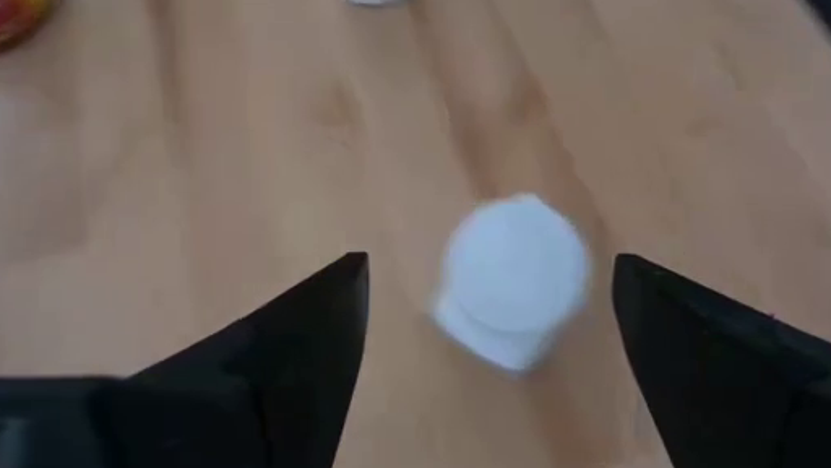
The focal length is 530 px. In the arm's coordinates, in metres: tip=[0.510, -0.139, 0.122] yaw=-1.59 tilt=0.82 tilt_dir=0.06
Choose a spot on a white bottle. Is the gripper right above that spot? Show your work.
White bottle: at (513, 283)
Going straight down, the gripper lands at: (502, 322)
Gap right in the image ≈ 0.004 m
Gap up in the image ≈ 0.010 m
Image right, in the arm's axes = (cos(yaw), sin(yaw)) = (cos(-1.59), sin(-1.59)) = (-0.019, -1.000)
Image up, in the arm's axes = (-sin(yaw), cos(yaw)) = (1.000, -0.019)
Move = gap right · image right + gap up · image up = 0.004 · (-0.019, -1.000) + 0.010 · (1.000, -0.019) = (0.010, -0.004) m
New position = tip + move = (0.510, -0.139) + (0.010, -0.004) = (0.520, -0.143) m
Length of the move = √(0.010² + (-0.004)²) = 0.011 m
Lined up (within 0.02 m)? 0.011 < 0.02, so yes
